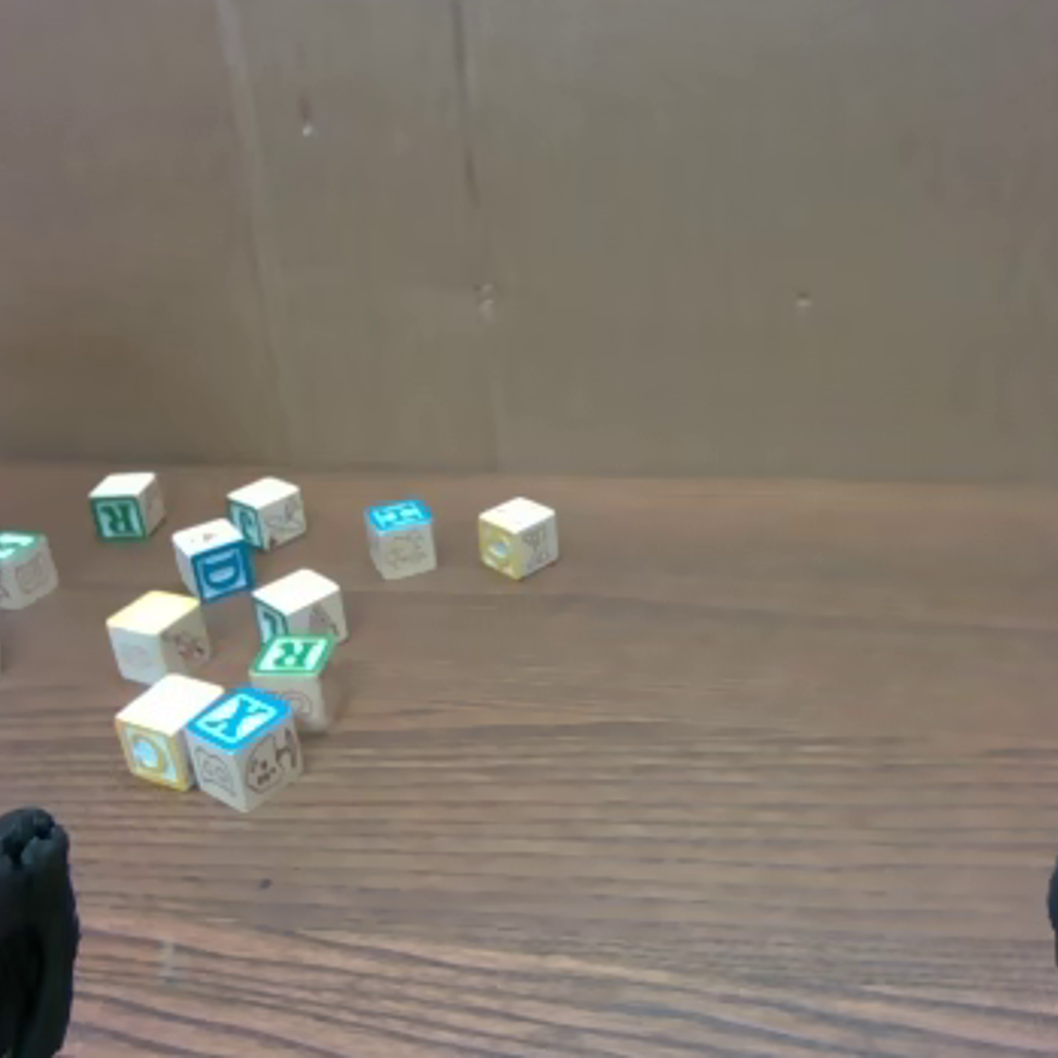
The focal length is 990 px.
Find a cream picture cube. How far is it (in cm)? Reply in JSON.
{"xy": [159, 635], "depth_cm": 43.4}
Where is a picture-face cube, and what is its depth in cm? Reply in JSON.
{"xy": [247, 756], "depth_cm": 36.1}
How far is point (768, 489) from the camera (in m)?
0.615
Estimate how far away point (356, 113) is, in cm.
57.2
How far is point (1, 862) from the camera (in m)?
0.082
